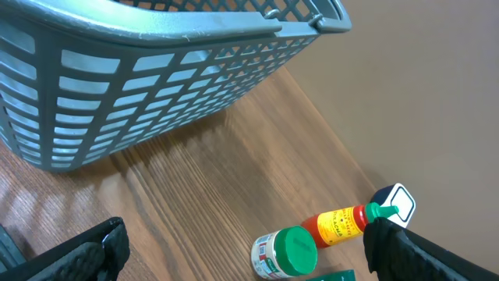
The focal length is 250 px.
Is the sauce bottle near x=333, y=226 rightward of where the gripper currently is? yes
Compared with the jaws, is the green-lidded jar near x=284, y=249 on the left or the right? Looks like right.
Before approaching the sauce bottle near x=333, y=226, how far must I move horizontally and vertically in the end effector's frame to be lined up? The sideways and vertical offset from the gripper's axis to the sauce bottle near x=333, y=226 is 0.145 m to the right and 0.257 m down.
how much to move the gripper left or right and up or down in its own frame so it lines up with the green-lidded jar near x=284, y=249 Go 0.048 m to the right and 0.213 m down.
